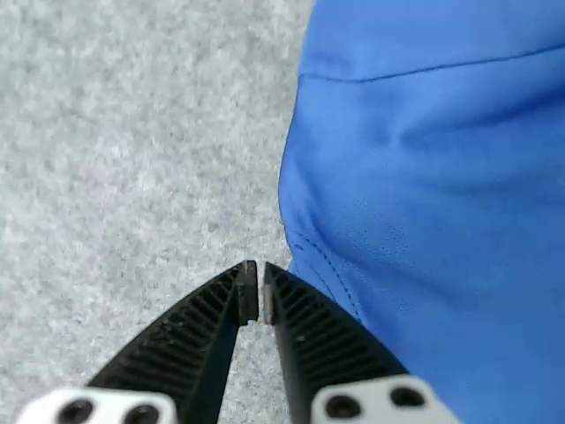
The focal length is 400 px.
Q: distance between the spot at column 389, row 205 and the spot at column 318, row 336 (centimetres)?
That's roughly 6.9 cm.
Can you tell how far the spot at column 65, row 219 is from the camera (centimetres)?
The camera is 16.8 cm from the spot at column 65, row 219.
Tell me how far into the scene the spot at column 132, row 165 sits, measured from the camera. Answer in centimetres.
Approximately 16.1 cm.
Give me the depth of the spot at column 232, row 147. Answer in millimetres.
I'd say 156 mm.
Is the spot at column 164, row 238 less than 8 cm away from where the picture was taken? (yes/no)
No.
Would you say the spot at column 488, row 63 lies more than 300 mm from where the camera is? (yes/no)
No.
